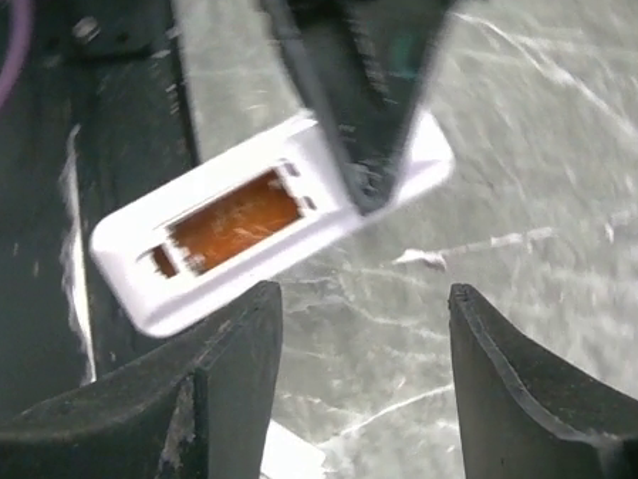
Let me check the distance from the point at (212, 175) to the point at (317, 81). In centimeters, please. 5.0 cm.
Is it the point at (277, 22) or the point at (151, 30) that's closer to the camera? The point at (277, 22).
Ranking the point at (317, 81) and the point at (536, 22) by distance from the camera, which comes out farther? The point at (536, 22).
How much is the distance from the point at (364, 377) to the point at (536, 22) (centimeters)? 29.2 cm.
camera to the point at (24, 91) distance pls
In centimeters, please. 37.4 cm.
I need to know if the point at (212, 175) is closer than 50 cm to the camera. Yes.
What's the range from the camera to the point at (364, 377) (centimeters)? 35.3 cm.
